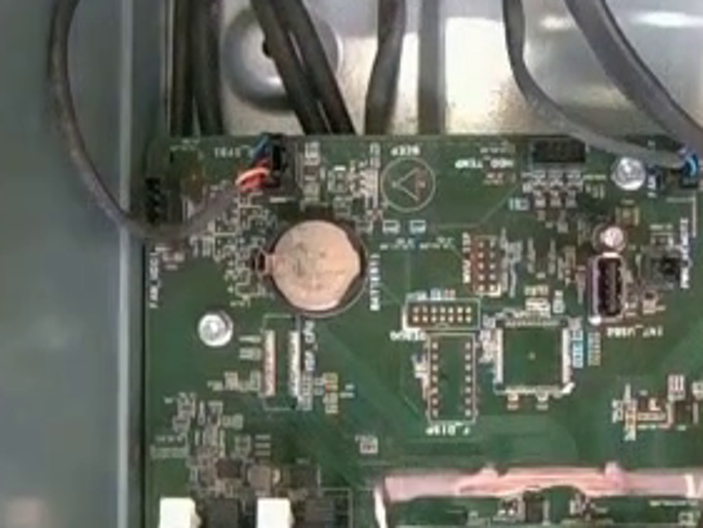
Any idea how far the spot at (461, 1) is from the spot at (31, 424)? Give it in m. Number only. 0.138
Camera-to-spot at (469, 251) range? Give it in m. Number only. 0.226
The spot at (256, 494) is less than 0.5m from camera, true? Answer yes or no. Yes
